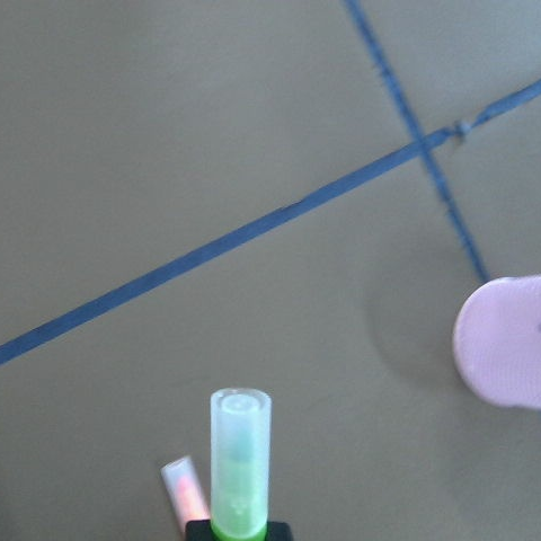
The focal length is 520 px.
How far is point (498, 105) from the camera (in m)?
0.37
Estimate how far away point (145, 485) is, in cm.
30.6
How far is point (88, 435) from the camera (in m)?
0.30
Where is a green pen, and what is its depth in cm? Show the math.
Pixel: (240, 410)
Endpoints: (211, 464), (268, 464)
Apparent size = 268 - 211 = 57 px
Physical size ~ 1.6 cm
Depth = focal length * physical size / apparent size = 520 * 1.6 / 57 = 14.6 cm
